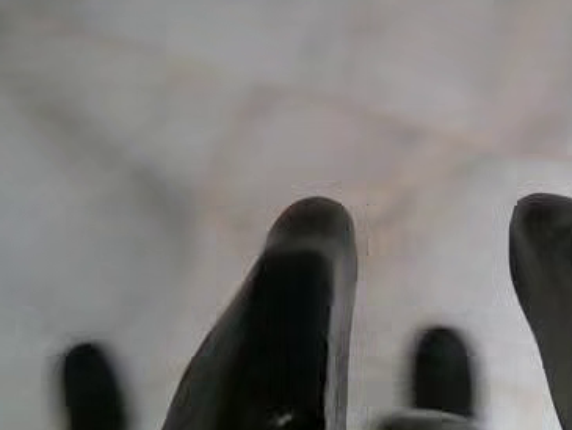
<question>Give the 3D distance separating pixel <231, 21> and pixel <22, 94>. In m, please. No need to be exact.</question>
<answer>0.28 m.</answer>
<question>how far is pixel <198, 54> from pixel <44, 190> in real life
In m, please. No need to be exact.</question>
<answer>0.25 m.</answer>
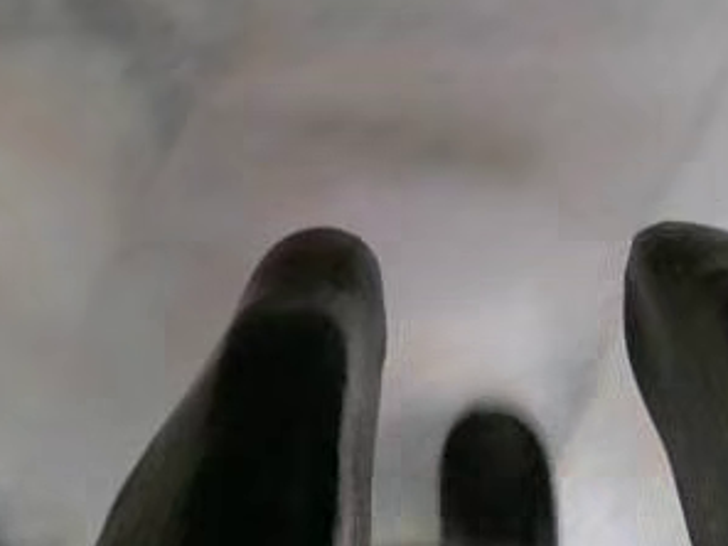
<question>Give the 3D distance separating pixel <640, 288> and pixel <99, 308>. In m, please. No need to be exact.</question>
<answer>0.62 m.</answer>
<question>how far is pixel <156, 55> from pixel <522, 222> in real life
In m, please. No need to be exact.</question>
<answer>0.29 m.</answer>
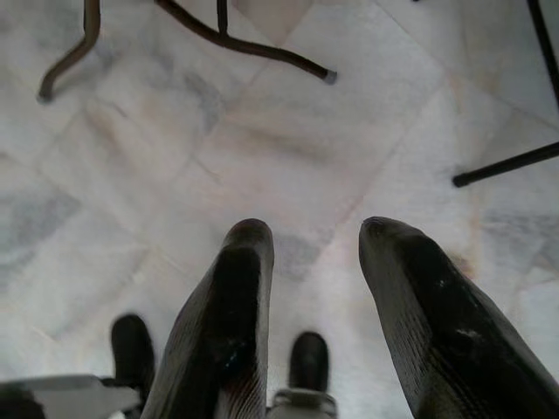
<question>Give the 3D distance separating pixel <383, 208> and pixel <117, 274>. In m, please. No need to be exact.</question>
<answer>0.53 m.</answer>
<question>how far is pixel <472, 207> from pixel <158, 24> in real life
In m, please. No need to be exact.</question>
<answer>0.79 m.</answer>
